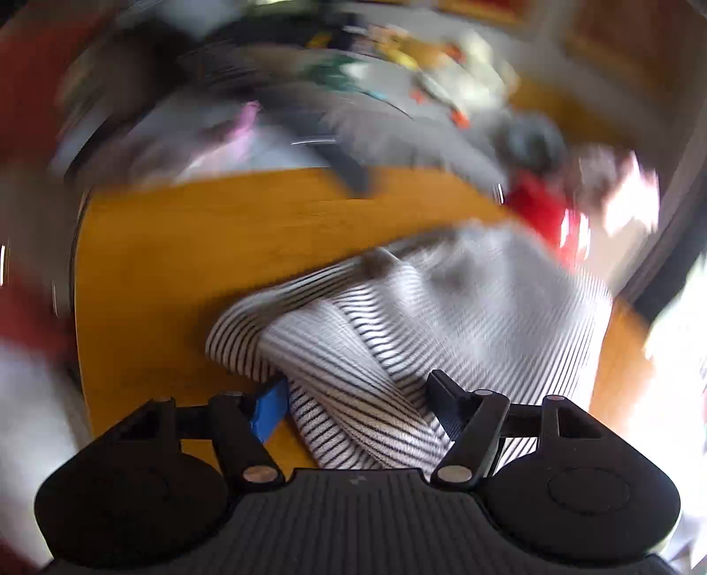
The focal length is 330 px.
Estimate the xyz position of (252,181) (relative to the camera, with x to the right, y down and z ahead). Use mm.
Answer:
(-113, -128, 327)

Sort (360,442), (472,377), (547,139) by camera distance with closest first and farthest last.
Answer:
(360,442) → (472,377) → (547,139)

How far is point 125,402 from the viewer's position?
0.123 m

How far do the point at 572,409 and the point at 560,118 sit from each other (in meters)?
1.814

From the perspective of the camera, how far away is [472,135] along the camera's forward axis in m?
1.484

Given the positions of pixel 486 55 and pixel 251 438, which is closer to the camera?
pixel 251 438

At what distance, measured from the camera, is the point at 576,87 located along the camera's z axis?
1161 millimetres

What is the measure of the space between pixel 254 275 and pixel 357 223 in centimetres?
13.2

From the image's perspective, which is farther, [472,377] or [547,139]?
[547,139]

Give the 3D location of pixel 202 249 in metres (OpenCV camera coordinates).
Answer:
(-0.114, -0.038, 0.223)

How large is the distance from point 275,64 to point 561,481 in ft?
8.405

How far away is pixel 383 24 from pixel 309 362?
104.39 inches

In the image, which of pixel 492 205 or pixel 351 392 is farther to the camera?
pixel 492 205

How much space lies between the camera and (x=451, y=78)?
1.431 meters

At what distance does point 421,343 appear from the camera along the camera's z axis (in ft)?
0.490

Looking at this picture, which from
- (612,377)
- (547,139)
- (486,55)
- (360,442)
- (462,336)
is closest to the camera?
(360,442)

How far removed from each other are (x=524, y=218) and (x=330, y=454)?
699 millimetres

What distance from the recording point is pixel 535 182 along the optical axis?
693 mm

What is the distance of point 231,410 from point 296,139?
10.0 cm

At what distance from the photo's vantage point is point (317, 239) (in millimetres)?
273

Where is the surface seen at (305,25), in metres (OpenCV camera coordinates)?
(-0.441, -2.332, 2.055)

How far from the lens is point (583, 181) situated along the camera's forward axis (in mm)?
774

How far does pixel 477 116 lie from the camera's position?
144.3 cm
